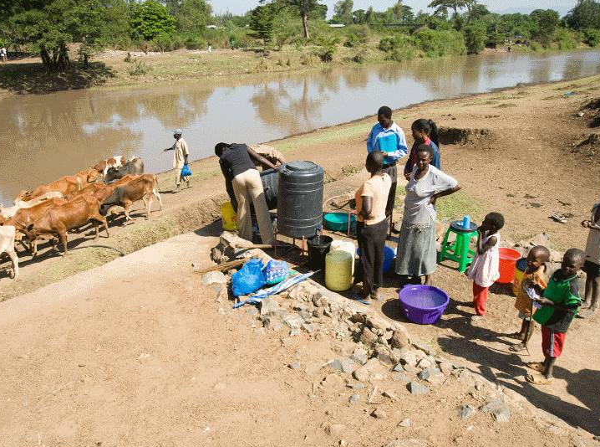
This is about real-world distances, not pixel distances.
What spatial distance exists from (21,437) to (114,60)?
3342cm

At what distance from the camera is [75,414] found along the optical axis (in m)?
3.73

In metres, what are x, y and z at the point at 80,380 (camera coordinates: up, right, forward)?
(-1.46, -2.05, 4.13)

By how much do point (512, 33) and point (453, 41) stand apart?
1815 centimetres

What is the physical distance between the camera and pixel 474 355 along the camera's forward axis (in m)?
4.66

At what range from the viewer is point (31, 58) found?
3184 centimetres

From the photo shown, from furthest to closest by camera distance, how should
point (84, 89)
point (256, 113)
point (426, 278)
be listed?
point (84, 89)
point (256, 113)
point (426, 278)

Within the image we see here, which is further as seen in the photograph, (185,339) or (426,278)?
(426,278)

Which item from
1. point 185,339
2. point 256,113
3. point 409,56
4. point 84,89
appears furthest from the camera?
point 409,56

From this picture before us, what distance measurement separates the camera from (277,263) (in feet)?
18.3

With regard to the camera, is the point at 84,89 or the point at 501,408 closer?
the point at 501,408

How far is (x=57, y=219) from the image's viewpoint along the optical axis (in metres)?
7.58

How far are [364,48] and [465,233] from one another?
44.4m

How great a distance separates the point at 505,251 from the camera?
6.16 m

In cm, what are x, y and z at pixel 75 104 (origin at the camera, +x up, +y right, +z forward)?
(636, -1199, 2371)

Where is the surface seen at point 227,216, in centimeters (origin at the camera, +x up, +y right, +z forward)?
(12, -119, 725)

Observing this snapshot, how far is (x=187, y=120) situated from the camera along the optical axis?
2053cm

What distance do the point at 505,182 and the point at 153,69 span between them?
1118 inches

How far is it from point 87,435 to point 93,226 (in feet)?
21.7

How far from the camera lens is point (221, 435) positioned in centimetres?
343

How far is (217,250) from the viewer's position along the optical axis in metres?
6.55

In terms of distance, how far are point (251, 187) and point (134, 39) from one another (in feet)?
128

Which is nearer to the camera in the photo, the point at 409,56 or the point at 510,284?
the point at 510,284
